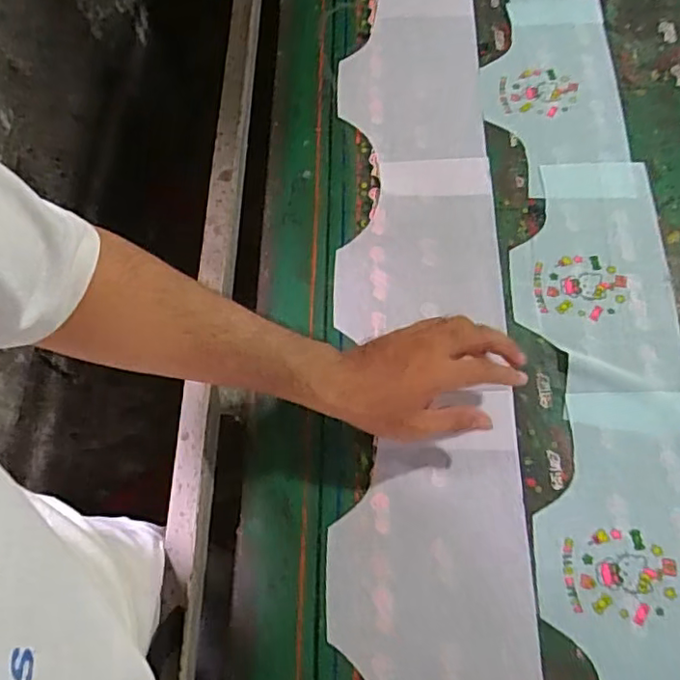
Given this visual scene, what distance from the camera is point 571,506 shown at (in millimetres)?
525

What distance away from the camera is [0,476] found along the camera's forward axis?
0.932ft

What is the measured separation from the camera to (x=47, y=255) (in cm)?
35.1

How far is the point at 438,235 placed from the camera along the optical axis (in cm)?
64.2

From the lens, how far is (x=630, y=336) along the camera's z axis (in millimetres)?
590

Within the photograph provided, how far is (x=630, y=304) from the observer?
0.606 m

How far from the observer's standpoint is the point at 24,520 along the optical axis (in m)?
0.296

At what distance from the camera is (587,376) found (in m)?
0.573

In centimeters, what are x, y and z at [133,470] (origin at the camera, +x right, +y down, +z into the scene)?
(-50.6, 31.9, 147.0)

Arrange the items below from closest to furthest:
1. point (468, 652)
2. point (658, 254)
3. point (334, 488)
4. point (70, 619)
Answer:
point (70, 619)
point (468, 652)
point (334, 488)
point (658, 254)

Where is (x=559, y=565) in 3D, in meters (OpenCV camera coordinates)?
(0.184, 0.189, 0.507)

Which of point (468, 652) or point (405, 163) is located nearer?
point (468, 652)

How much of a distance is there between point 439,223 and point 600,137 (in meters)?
0.227

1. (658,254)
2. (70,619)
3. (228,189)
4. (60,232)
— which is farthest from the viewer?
(228,189)

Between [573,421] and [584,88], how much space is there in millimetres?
424

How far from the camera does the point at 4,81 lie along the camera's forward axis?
1.174 m

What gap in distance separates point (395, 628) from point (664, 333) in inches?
14.73

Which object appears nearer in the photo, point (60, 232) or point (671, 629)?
point (60, 232)

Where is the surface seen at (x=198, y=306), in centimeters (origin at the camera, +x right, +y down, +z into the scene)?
(-10.1, -2.4, 42.8)

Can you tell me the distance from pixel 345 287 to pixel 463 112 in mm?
263

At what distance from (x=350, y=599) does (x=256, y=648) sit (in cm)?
8.9

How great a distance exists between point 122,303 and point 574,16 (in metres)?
0.697

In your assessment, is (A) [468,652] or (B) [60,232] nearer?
(B) [60,232]
